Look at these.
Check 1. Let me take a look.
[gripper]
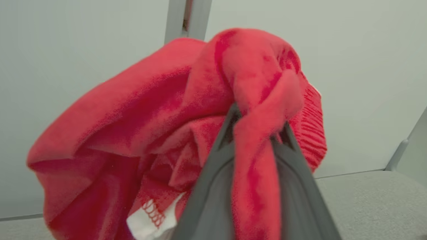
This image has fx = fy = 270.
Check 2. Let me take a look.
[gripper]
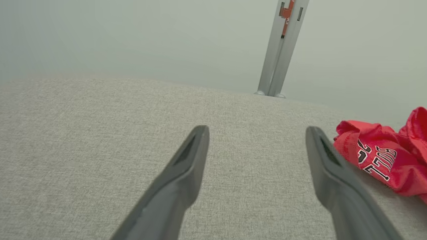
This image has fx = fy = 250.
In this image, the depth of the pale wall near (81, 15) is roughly 26 inches.
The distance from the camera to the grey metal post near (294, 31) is 25 inches.
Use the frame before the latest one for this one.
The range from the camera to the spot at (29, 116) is 22 inches.
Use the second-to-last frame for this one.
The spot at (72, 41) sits 20 inches from the camera.
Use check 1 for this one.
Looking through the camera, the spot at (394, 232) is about 18 inches away.
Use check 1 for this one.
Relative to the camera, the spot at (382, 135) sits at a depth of 38 inches.
